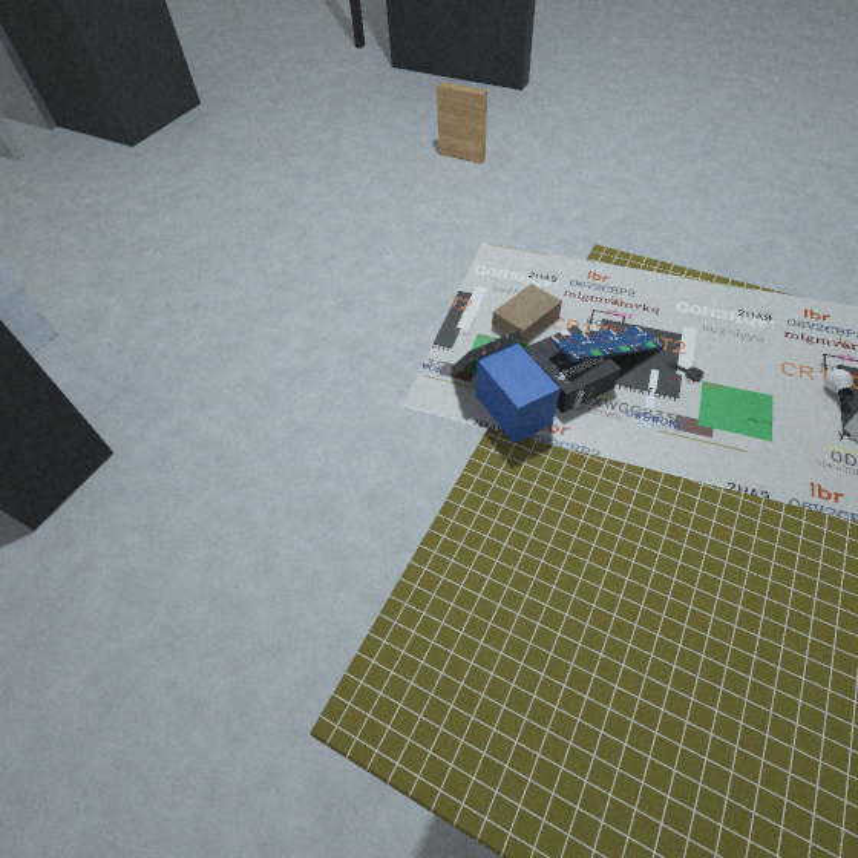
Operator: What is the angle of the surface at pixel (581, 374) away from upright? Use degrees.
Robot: 90°
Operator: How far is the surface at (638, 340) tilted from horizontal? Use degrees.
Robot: 21°
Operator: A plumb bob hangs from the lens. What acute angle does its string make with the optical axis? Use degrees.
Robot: 37°
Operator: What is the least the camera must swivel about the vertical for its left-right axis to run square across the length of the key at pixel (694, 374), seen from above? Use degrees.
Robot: 48°
